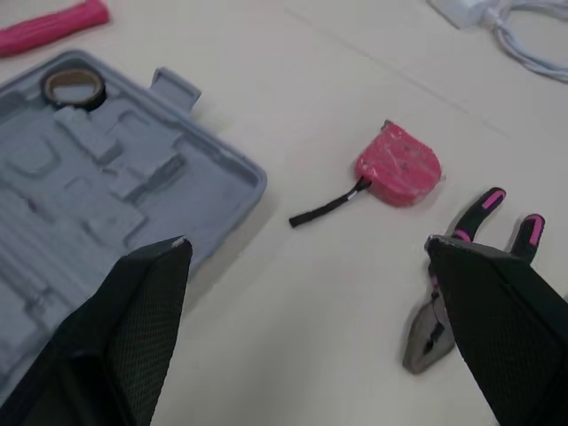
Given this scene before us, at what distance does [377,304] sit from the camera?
0.223m

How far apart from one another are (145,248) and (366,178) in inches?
7.75

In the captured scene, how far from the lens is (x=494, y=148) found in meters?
0.296

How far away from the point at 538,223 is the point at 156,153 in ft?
0.889

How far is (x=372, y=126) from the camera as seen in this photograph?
29.2cm

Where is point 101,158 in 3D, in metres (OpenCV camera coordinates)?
(-0.121, -0.038, 0.230)

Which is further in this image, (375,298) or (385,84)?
(385,84)

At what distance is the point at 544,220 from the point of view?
0.800ft

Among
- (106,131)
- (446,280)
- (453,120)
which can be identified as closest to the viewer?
(446,280)

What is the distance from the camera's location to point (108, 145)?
233mm

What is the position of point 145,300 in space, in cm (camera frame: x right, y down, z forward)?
(-2.7, 1.7, 6.8)

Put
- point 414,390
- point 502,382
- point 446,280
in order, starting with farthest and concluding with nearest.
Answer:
1. point 414,390
2. point 446,280
3. point 502,382

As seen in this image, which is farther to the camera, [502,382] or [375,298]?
[375,298]

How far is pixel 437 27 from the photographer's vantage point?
371mm

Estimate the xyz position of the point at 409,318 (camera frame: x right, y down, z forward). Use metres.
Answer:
(0.081, 0.065, 0.221)

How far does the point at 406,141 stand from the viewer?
0.869ft

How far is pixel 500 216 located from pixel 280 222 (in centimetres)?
17.0

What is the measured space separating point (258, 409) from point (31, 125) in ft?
0.799

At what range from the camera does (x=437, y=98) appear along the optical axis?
0.317 meters

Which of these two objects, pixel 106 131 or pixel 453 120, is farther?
pixel 453 120

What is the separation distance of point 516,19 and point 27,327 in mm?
529

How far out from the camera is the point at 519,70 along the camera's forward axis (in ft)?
1.150
